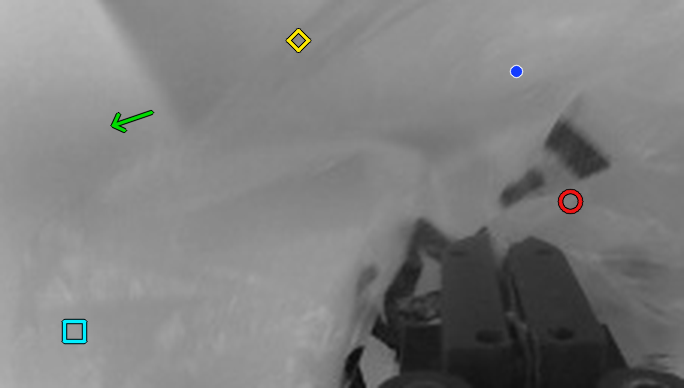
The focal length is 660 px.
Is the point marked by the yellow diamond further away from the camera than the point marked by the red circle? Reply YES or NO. YES.
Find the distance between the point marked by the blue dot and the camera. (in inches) 5
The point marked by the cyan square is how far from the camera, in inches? 5
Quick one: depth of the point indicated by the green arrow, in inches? 7
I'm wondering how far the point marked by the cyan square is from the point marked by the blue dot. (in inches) 4
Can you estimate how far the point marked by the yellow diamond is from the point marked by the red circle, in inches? 3
